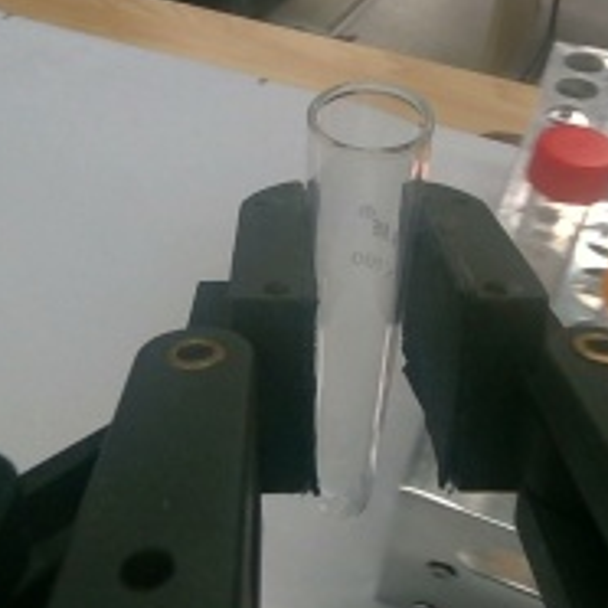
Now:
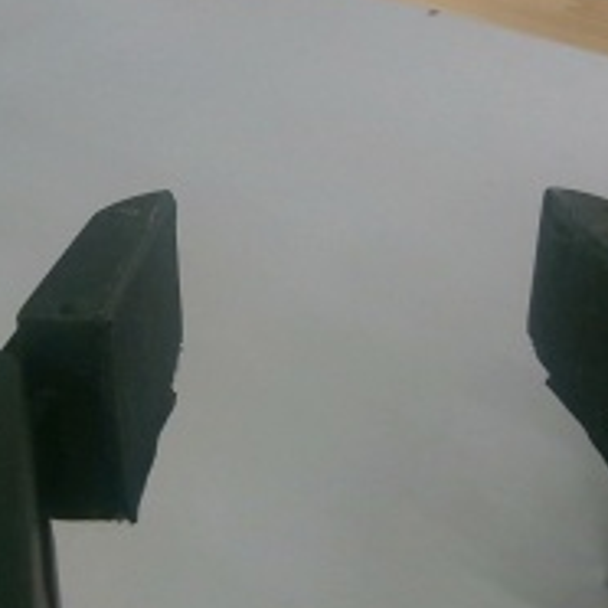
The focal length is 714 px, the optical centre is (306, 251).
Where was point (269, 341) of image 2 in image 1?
[91, 403]
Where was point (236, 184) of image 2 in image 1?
[69, 254]
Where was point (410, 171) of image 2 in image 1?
[231, 234]
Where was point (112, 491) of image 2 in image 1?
on the gripper
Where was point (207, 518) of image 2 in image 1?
hidden
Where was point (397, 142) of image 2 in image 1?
[221, 206]
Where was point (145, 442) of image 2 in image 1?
on the gripper
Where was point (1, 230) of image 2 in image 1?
out of view
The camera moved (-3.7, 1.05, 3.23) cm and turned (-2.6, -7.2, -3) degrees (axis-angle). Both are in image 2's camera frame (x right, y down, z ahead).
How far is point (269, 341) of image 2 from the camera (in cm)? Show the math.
Same point in image 1: (91, 403)
Lens distortion: small
Corrected for the turn = (91, 403) rotated by (2.6, 7.2, 3) degrees = (181, 357)
Parallax in x = 181 - 269 = -88 px
Pixels from centre = 181 - 306 = -125 px
Depth = (focal length * move right - pixels from centre * move ahead) / parallax = (714 * (-3.7) - (-125) * 3.23) / (-88) = (-2641.8 - (-403.75)) / (-88) = -2238.05 / (-88) = 25.4 cm
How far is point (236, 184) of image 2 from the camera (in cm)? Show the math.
Same point in image 1: (69, 254)
Lens distortion: small
Corrected for the turn = (69, 254) rotated by (2.6, 7.2, 3) degrees = (166, 212)
Parallax in x = 166 - 236 = -70 px
Pixels from centre = 166 - 306 = -140 px
Depth = (focal length * move right - pixels from centre * move ahead) / parallax = (714 * (-3.7) - (-140) * 3.23) / (-70) = (-2641.8 - (-452.2)) / (-70) = -2189.6 / (-70) = 31.3 cm
